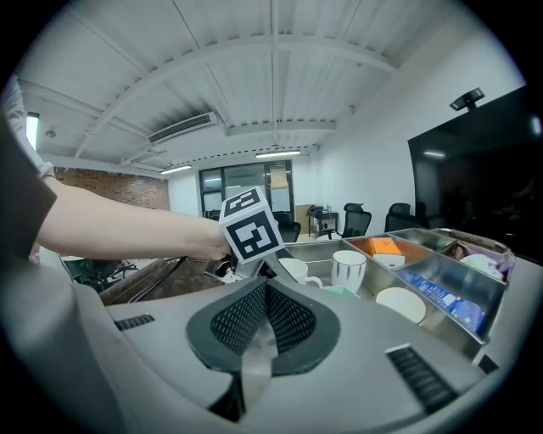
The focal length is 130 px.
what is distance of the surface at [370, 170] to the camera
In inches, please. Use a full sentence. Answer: The distance from the camera to the surface at [370, 170] is 62.9 inches.
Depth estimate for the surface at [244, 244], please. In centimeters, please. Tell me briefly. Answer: The depth of the surface at [244, 244] is 14.4 centimeters.
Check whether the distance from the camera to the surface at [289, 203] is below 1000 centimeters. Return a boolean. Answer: True
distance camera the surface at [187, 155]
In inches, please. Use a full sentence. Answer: The surface at [187, 155] lies at roughly 126.4 inches from the camera.
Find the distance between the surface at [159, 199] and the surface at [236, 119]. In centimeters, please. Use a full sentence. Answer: The vector from the surface at [159, 199] to the surface at [236, 119] has a length of 375.4 centimeters.
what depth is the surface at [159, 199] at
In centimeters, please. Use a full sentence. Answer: The camera sees the surface at [159, 199] at a depth of 370.5 centimeters.
